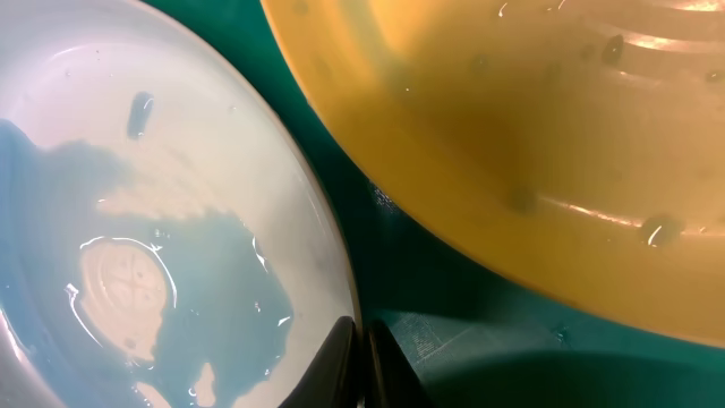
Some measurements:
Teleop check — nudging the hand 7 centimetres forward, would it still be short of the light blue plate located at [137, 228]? No
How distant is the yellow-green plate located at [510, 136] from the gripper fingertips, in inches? 2.4 inches in a straight line.
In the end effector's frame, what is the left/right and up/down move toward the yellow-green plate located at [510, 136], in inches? Shift 1.4 inches right and 2.0 inches up.
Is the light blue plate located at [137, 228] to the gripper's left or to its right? I'd say left.
